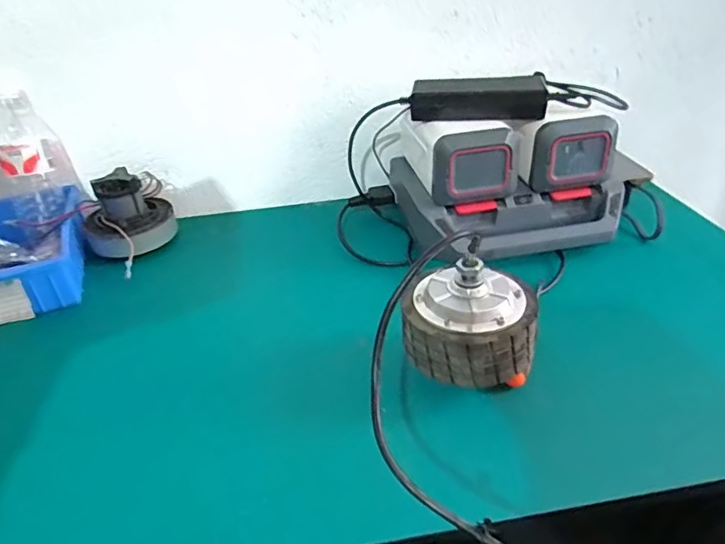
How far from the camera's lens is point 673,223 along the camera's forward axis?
2.353ft

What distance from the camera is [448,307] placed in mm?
466

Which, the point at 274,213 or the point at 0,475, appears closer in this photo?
the point at 0,475

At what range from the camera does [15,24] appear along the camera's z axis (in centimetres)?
70.0

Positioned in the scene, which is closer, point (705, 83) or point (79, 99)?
point (79, 99)

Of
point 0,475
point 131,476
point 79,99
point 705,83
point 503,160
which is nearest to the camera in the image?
point 0,475

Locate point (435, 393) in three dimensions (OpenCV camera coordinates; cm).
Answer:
(7.3, 12.2, 52.7)

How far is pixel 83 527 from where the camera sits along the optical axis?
478mm

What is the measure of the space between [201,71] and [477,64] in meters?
0.423

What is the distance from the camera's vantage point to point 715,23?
868 millimetres

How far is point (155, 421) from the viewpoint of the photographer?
570 mm

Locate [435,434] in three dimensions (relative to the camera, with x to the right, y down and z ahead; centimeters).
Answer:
(6.8, 15.0, 48.3)

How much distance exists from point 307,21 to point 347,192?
26.7 centimetres

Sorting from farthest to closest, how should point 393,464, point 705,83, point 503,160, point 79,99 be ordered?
1. point 705,83
2. point 79,99
3. point 503,160
4. point 393,464

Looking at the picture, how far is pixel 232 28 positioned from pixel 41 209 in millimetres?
381

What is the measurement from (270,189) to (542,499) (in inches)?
24.85

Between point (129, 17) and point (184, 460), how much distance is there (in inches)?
23.19

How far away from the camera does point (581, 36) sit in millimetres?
834

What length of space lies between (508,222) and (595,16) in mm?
393

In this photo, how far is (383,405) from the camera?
1.706 feet

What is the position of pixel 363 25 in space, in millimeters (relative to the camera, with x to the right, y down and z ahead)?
(2, -360, 765)

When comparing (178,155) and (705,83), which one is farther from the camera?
(705,83)

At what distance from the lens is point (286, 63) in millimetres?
785
